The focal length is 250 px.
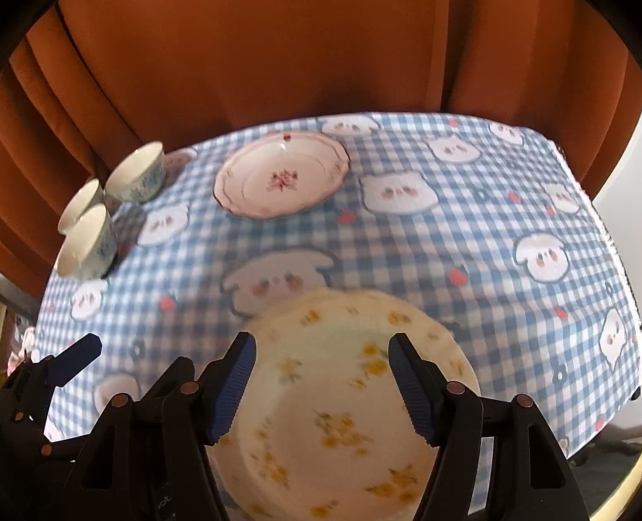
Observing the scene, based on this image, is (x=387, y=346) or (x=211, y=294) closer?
(x=387, y=346)

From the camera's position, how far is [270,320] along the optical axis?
0.620ft

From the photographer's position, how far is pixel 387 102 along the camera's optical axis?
389mm

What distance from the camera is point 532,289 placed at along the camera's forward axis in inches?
8.54

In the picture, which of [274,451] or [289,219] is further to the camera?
[289,219]

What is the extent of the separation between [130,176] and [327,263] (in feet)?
1.296

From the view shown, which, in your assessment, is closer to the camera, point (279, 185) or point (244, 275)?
point (244, 275)

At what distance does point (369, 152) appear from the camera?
354 millimetres

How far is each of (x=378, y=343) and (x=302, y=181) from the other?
223 millimetres

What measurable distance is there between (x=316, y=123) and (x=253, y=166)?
5.90 inches

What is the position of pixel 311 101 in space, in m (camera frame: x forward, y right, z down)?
(0.394, -0.017, -0.289)

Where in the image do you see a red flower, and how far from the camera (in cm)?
(281, 178), 32.7 cm

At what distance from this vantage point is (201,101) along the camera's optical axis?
0.353m

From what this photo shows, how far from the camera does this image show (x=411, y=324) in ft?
0.579

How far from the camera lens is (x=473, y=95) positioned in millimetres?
353

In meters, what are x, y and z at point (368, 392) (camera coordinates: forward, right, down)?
(0.178, 0.038, 0.104)

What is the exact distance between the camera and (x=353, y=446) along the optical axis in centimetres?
15.5

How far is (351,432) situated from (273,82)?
48.8 centimetres
